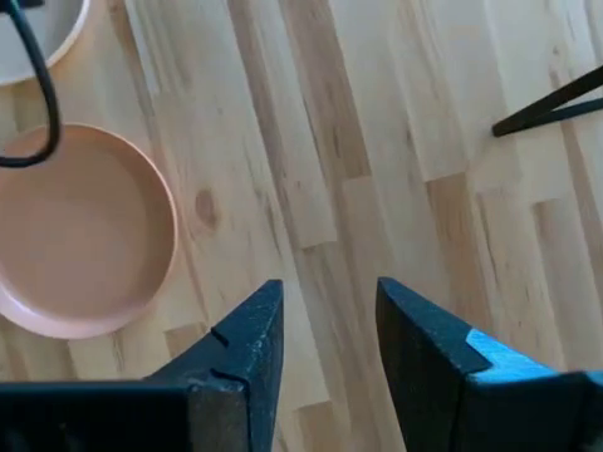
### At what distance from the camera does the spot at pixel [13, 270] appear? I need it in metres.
0.361 metres

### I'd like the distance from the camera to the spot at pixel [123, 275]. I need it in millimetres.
365 millimetres

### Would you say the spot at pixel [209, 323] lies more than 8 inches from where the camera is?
yes

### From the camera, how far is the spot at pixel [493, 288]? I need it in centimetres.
38.1 centimetres

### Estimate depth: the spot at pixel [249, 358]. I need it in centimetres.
6.4 centimetres

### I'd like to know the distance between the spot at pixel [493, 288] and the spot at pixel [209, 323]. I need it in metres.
0.265 metres

